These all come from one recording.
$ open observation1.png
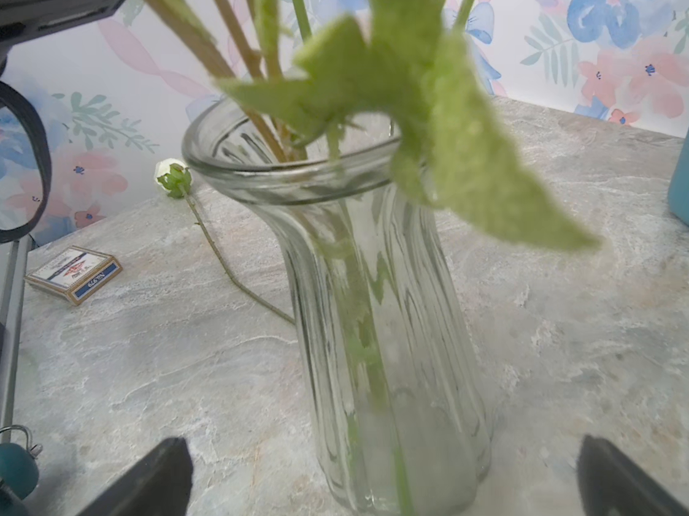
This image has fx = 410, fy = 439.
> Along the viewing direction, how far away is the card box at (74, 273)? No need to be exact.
~50 cm
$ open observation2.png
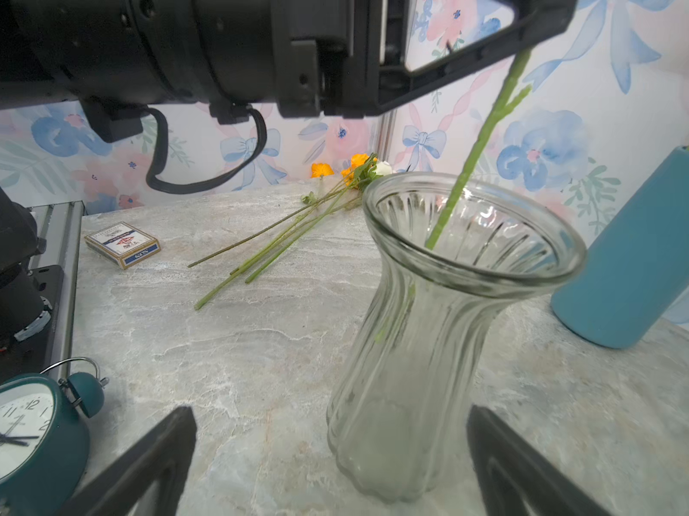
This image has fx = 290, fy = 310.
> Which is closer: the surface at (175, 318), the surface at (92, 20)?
the surface at (92, 20)
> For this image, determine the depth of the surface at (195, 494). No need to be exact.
~22 cm
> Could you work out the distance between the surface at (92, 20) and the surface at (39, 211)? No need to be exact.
~59 cm
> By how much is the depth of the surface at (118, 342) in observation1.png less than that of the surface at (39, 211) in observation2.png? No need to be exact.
7 cm
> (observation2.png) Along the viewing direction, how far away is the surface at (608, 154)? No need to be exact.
~49 cm
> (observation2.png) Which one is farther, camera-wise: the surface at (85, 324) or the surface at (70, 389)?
the surface at (85, 324)
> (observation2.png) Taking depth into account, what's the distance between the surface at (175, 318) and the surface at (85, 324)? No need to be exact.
~9 cm
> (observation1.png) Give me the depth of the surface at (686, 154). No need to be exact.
~33 cm
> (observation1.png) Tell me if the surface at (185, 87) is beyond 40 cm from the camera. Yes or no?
yes
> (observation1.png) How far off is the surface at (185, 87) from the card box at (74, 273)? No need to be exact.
~32 cm
